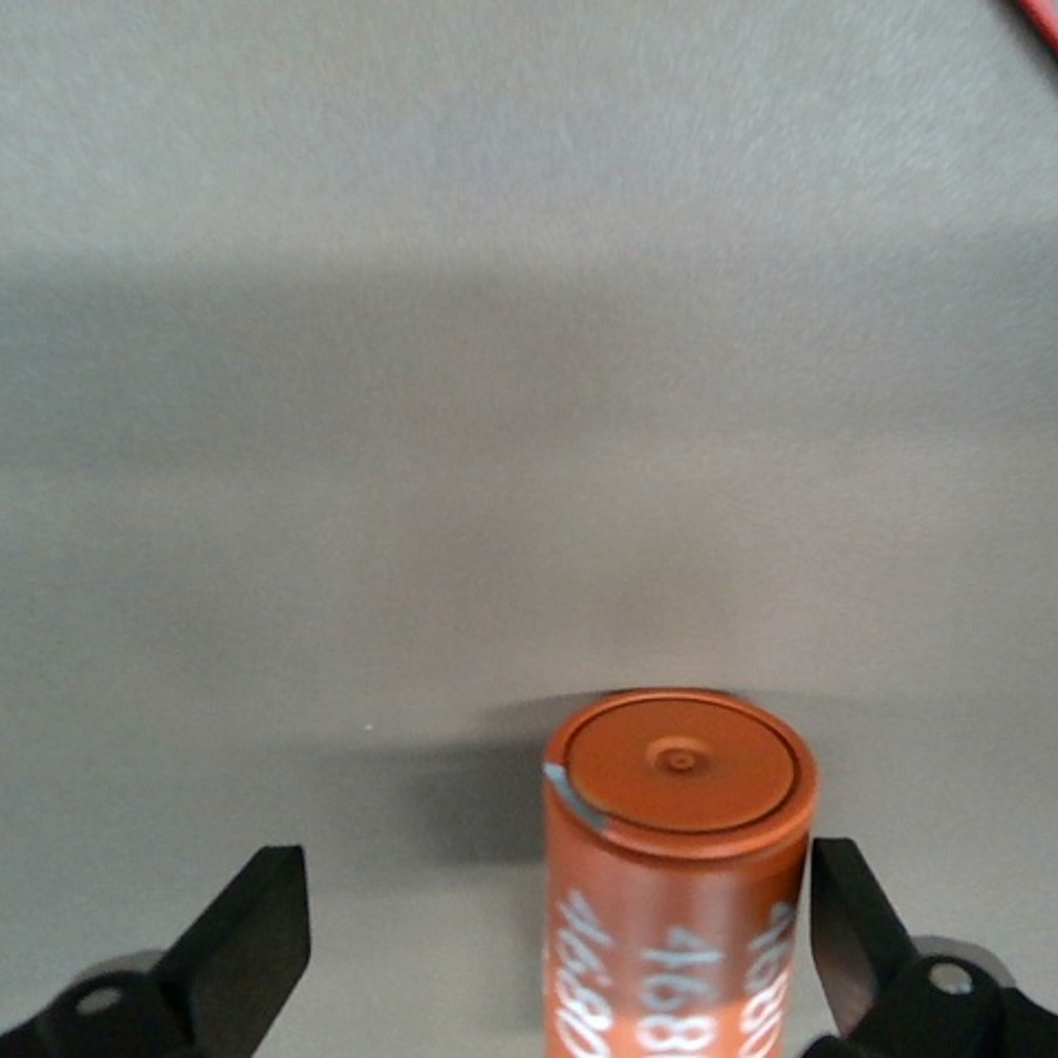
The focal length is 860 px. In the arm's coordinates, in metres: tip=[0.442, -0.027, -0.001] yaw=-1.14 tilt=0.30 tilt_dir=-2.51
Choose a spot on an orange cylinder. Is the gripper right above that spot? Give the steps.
Orange cylinder: at (675, 893)
Going straight down, the gripper lands at: (564, 861)
Gap right in the image ~ 0.017 m
Gap up in the image ~ 0.021 m (measured in the arm's xy plane; from this camera angle, the point appears below the landing spot)
Image right, in the arm's axes = (cos(yaw), sin(yaw)) = (cos(-1.14), sin(-1.14)) = (0.418, -0.909)
Image up, in the arm's axes = (-sin(yaw), cos(yaw)) = (0.909, 0.418)
Move = gap right * image right + gap up * image up = 0.017 * (0.418, -0.909) + 0.021 * (0.909, 0.418) = (0.026, -0.007) m
Target = tip + move = (0.442, -0.027) + (0.026, -0.007) = (0.468, -0.034) m
Distance to move = sqrt(0.026**2 + (-0.007)**2) = 0.027 m
Lined up (within 0.02 m)? 0.027 >= 0.02, so no
